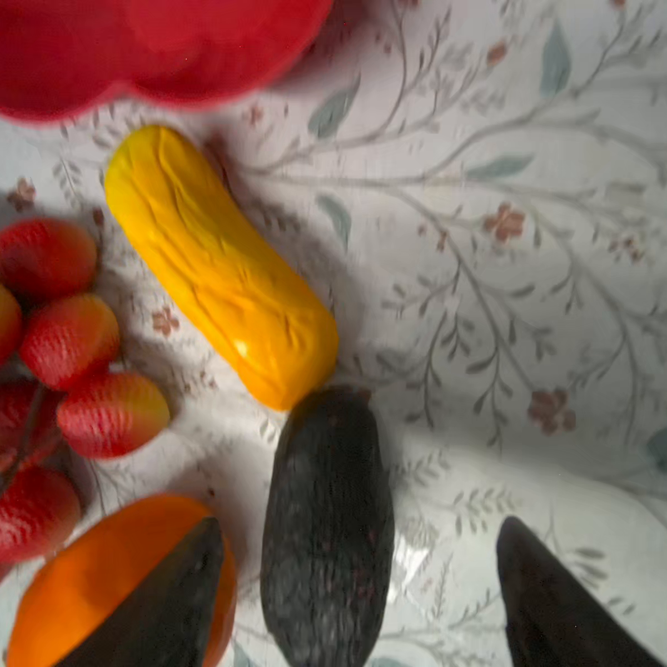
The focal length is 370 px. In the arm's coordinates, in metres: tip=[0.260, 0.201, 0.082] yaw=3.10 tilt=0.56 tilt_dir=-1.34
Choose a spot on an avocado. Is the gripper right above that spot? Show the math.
Avocado: at (325, 462)
Where the gripper would land: (374, 488)
Error right in the image: about -0.015 m
Error up in the image: about 0.009 m
Image right, in the arm's axes = (cos(yaw), sin(yaw)) = (cos(3.10), sin(3.10)) = (-0.999, 0.042)
Image up, in the arm's axes = (-sin(yaw), cos(yaw)) = (-0.042, -0.999)
Move = error right * image right + error up * image up = -0.015 * (-0.999, 0.042) + 0.009 * (-0.042, -0.999) = (0.015, -0.010) m
Target = tip + move = (0.260, 0.201) + (0.015, -0.010) = (0.275, 0.191) m
Distance to move = sqrt(0.015^2 + (-0.010)^2) = 0.018 m
Lined up (within 0.02 m)? 0.018 < 0.02, so yes
